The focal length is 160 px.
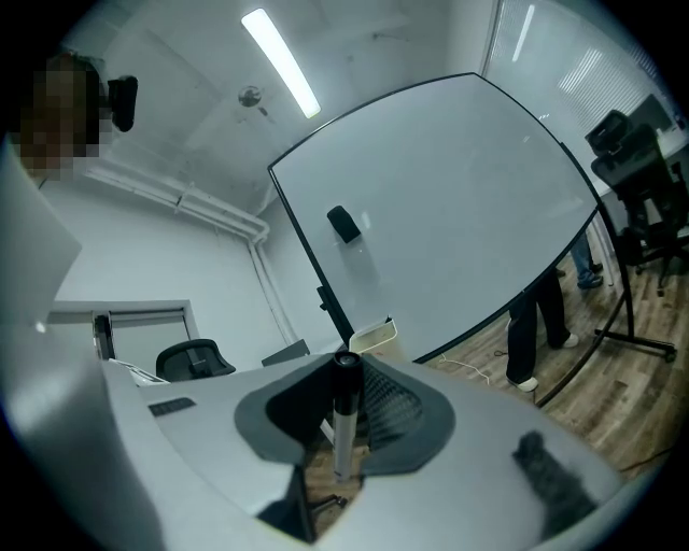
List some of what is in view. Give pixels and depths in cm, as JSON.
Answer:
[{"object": "white whiteboard marker", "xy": [341, 425], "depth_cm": 9.6}]

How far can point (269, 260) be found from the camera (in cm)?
261.3

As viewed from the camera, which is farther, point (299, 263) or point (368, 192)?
point (299, 263)

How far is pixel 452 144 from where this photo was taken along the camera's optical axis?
1.294 ft

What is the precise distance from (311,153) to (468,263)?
651 millimetres

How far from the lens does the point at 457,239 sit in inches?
15.18

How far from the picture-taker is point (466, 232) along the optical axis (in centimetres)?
37.9

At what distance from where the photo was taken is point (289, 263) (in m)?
2.491

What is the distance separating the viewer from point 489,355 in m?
1.134

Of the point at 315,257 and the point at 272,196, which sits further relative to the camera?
the point at 272,196

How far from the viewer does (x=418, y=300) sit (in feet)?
1.327

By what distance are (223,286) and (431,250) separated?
81.79 inches

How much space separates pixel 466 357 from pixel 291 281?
2.482 m

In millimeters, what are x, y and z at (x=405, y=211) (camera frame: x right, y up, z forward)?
(165, 178, 428)

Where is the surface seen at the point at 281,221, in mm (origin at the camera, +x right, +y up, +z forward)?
(-1120, 915, 2607)

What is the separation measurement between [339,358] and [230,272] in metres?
2.291

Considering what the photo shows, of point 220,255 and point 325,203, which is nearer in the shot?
point 325,203

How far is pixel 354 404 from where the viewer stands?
94 mm
